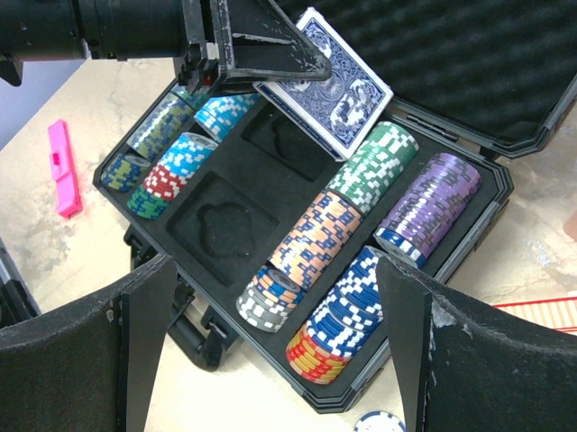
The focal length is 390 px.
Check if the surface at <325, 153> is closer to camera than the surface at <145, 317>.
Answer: no
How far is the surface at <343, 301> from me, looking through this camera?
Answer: about 25.8cm
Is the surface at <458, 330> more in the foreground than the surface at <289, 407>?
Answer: yes
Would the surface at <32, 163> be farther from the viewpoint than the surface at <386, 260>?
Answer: yes
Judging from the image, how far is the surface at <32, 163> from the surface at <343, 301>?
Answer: about 49.0cm
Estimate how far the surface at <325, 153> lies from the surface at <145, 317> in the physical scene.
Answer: about 24.8cm
